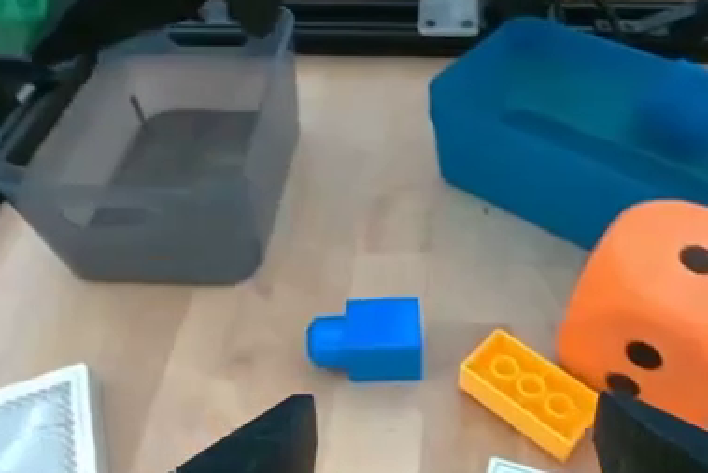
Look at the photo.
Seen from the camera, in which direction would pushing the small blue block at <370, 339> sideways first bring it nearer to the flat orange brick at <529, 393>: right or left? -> right
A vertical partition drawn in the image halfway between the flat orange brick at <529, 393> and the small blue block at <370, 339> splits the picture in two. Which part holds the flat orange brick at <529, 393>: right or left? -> right
